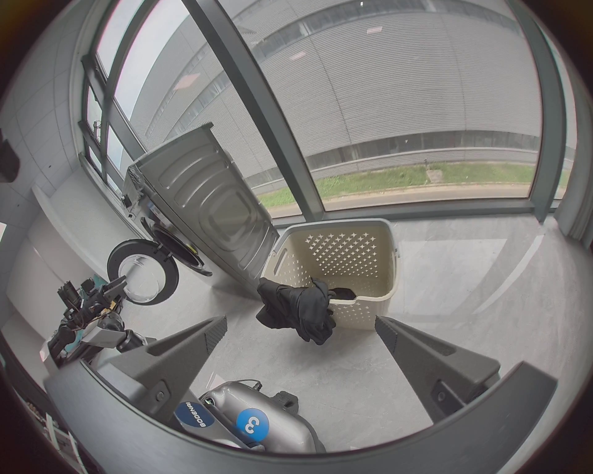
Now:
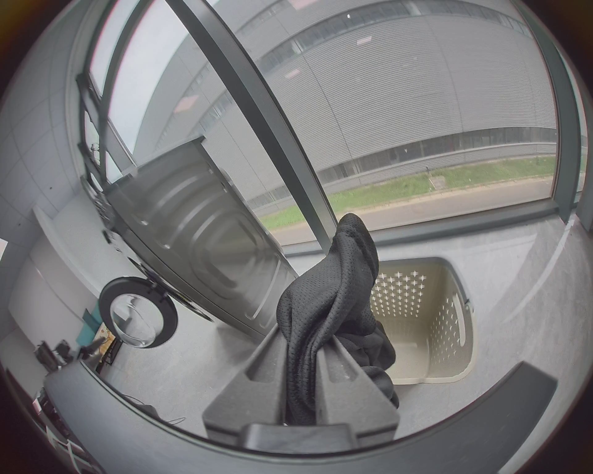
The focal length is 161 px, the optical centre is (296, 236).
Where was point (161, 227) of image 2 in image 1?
[178, 192]
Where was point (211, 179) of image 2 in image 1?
[216, 158]
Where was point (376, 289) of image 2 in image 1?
[339, 247]
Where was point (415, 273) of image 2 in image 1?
[366, 234]
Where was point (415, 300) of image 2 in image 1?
[372, 260]
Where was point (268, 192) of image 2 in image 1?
[264, 171]
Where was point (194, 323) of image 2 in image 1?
[191, 286]
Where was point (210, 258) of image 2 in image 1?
[214, 218]
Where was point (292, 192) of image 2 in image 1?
[281, 170]
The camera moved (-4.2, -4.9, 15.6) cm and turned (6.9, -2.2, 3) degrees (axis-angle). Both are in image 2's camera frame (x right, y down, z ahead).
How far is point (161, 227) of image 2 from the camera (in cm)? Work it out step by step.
Match in image 1: (178, 192)
Lens distortion: too large to triangulate
Depth ≈ 34.2 cm
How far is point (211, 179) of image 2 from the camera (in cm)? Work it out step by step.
Match in image 1: (216, 158)
Lens distortion: too large to triangulate
Depth ≈ 48.8 cm
